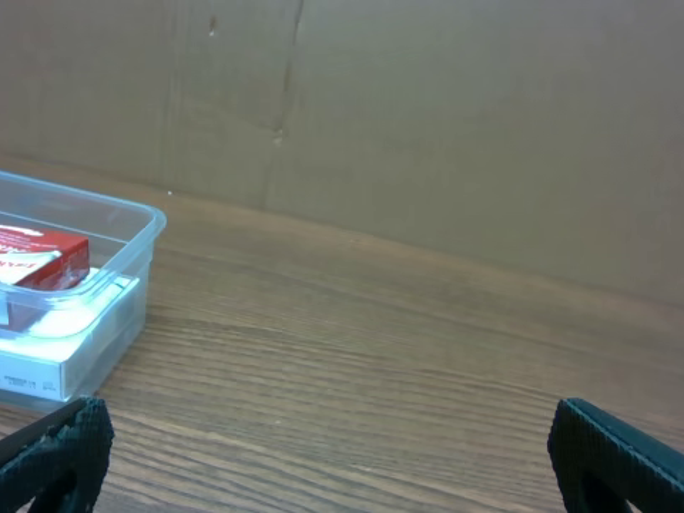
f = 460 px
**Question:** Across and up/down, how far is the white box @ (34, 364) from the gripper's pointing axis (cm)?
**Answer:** Left 17.2 cm and down 10.1 cm

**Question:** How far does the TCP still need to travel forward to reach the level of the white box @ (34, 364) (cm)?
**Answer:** 14.7 cm

